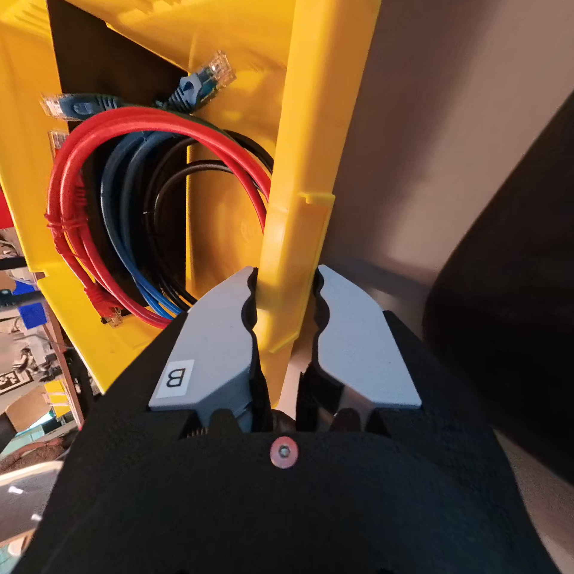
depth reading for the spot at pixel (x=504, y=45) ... 8 centimeters
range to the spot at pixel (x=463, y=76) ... 9 centimeters
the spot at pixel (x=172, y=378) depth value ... 7 centimeters
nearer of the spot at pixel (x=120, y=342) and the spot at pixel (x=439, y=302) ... The spot at pixel (x=439, y=302)
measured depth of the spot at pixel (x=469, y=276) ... 9 centimeters
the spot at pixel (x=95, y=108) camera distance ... 13 centimeters
